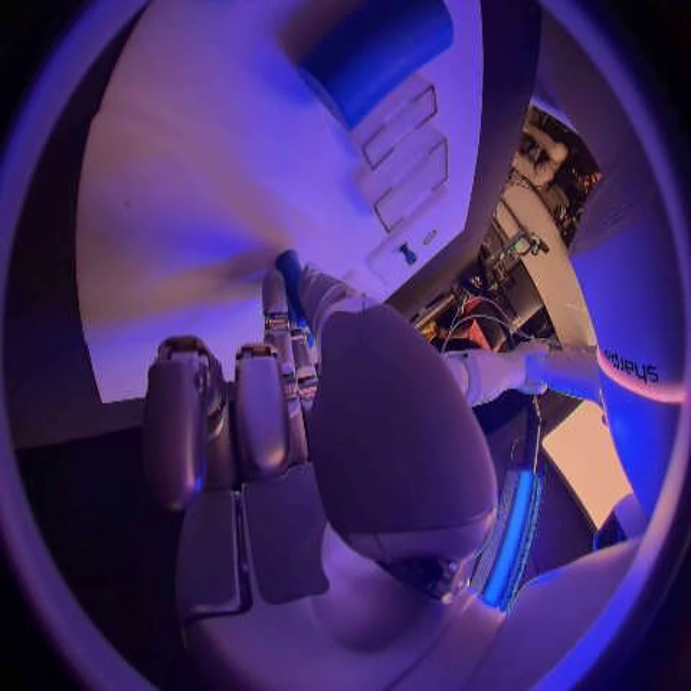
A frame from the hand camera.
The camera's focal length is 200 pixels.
What distance is the surface at (x=241, y=220) from the camera at? (in cm)
9.6 centimetres

Based on this photo, what's the distance between the surface at (x=215, y=183) and the surface at (x=216, y=245)? (in cm)
3.4 centimetres

Which would the camera see as farther away: the surface at (x=215, y=183) or the surface at (x=262, y=206)?
the surface at (x=262, y=206)

Between the surface at (x=216, y=245) and the surface at (x=187, y=210), which is further from where the shot was taken?
the surface at (x=216, y=245)

Does the surface at (x=215, y=328) or the surface at (x=387, y=144) sit farther from the camera?
the surface at (x=215, y=328)

Please estimate how far the surface at (x=387, y=144) lies from the surface at (x=262, y=206). (in cm)
8.0 centimetres

Can you estimate how far the surface at (x=215, y=328) is from the surface at (x=241, y=220)? (in cm)
9.1 centimetres

